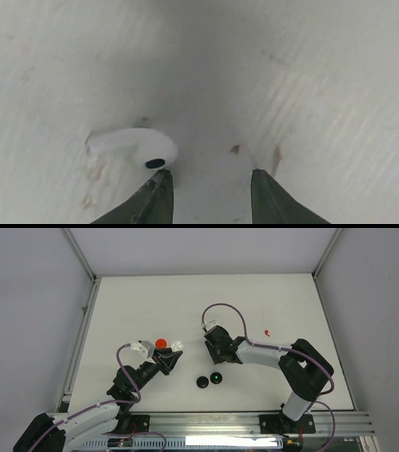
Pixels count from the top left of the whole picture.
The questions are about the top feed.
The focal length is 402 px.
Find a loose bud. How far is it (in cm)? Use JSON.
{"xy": [138, 148], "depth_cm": 14.8}
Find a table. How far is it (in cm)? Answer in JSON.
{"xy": [380, 37], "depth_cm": 14.2}
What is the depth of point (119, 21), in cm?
13.5
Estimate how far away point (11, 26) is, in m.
0.133
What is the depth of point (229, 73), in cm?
14.2
